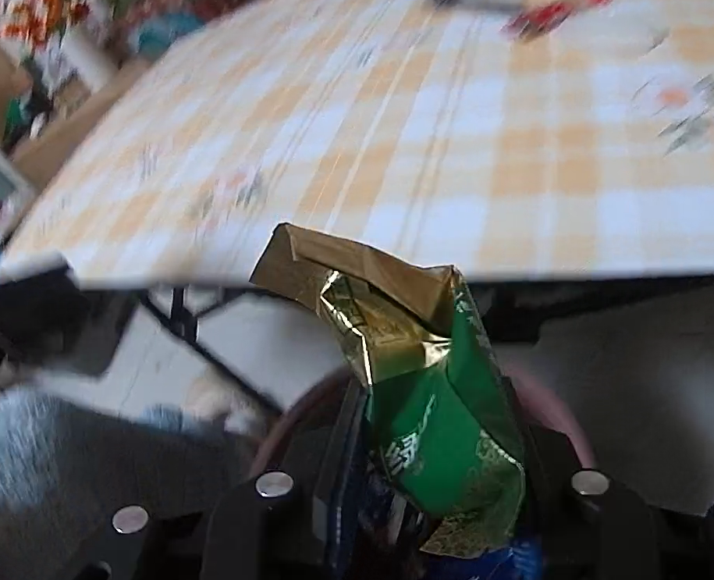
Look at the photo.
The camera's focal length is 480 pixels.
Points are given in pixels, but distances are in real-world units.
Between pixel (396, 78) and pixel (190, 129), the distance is 0.219m.
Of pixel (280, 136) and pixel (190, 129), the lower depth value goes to pixel (280, 136).
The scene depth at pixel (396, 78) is 0.301m.
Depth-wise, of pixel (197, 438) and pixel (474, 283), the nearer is pixel (474, 283).
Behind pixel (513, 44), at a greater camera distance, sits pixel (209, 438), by 0.233m.
